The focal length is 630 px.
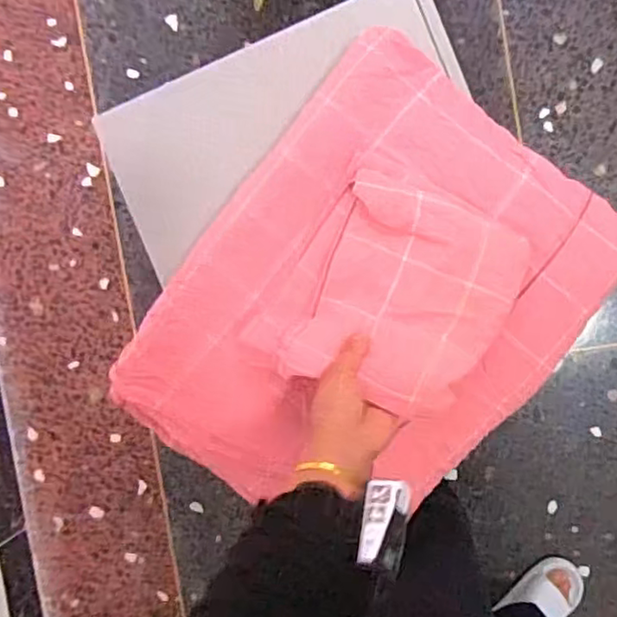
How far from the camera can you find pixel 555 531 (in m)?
1.08

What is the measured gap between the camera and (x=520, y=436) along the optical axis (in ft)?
3.60

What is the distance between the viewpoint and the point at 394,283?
0.60m

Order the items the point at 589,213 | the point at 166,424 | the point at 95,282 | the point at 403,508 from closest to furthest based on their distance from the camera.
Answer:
the point at 403,508 < the point at 589,213 < the point at 166,424 < the point at 95,282

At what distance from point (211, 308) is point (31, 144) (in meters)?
0.74

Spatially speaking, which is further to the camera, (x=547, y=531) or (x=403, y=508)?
(x=547, y=531)

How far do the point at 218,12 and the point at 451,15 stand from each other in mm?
418

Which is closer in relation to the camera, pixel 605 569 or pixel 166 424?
pixel 166 424

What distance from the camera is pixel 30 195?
3.982ft

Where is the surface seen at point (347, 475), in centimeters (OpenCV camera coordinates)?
(3.5, 13.5, 50.5)

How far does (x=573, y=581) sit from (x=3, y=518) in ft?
3.33

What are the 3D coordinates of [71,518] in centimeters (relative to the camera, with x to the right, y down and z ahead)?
(-43.2, 39.3, 122.4)

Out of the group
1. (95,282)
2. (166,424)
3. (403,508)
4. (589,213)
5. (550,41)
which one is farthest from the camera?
(95,282)

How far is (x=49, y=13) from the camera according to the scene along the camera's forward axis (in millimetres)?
1189

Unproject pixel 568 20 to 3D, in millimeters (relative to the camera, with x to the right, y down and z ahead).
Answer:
(453, -498, 1041)

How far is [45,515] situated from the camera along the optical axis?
1.24m

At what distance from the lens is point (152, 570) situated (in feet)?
4.05

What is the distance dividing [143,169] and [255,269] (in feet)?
0.59

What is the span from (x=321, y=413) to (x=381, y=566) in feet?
0.48

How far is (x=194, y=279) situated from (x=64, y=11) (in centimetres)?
78.9

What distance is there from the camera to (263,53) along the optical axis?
707mm

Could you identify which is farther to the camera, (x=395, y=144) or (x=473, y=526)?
(x=473, y=526)

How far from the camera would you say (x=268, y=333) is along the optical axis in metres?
0.65
